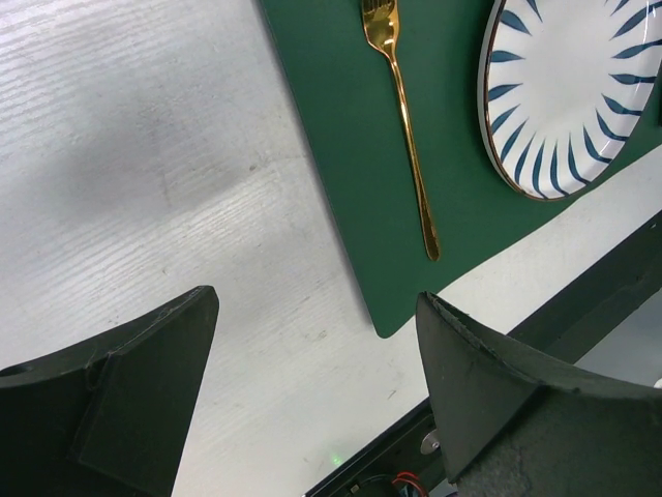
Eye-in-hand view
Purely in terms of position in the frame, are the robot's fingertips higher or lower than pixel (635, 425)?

higher

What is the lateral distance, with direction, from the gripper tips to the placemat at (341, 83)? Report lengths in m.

0.010 right

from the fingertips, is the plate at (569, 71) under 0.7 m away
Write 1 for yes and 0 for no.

1

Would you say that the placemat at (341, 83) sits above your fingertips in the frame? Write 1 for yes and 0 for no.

1

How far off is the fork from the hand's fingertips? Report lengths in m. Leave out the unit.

0.170

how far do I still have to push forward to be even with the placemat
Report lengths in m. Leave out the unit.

0.138

